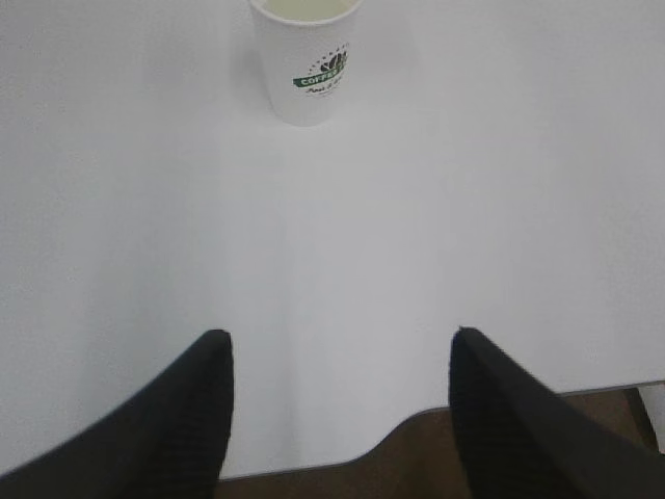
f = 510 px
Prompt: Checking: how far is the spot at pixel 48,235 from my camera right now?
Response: 37.6 cm

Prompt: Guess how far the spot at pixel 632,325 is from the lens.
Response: 36.2 cm

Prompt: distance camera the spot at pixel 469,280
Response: 37.4 cm

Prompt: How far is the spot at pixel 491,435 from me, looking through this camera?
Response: 9.3 cm

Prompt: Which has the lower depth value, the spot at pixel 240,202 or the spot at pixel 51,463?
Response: the spot at pixel 51,463

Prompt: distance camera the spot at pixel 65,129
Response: 42.5 cm

